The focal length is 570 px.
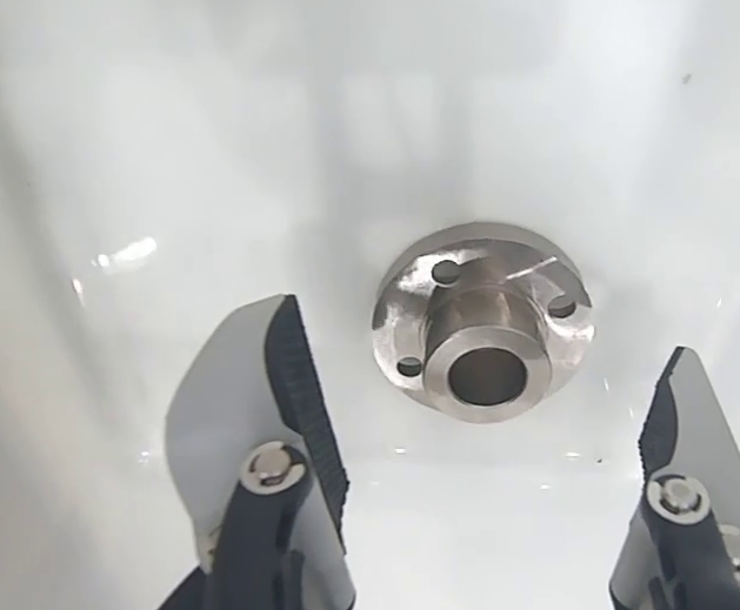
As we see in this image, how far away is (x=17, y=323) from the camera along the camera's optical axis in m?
0.16

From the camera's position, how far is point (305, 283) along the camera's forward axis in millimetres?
145

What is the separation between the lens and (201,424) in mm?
101

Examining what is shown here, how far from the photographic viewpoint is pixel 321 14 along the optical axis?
0.11m

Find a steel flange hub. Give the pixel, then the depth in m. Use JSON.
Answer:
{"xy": [482, 327], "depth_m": 0.122}

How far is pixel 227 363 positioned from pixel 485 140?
70mm

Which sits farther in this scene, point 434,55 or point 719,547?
point 434,55

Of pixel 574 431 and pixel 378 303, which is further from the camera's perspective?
pixel 574 431

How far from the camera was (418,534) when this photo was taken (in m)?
0.20

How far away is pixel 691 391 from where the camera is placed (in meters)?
0.10

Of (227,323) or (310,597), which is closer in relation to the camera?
(310,597)

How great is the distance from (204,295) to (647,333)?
0.12 metres

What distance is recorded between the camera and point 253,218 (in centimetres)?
13.6

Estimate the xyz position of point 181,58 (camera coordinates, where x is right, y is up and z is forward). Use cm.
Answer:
(-3.6, 4.8, 12.0)

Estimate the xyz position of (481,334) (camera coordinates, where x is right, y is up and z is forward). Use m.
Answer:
(0.025, -0.006, 0.123)

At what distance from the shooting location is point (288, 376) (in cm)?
11.1

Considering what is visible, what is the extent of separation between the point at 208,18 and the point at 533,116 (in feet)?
0.21

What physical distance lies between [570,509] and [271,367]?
0.429 feet
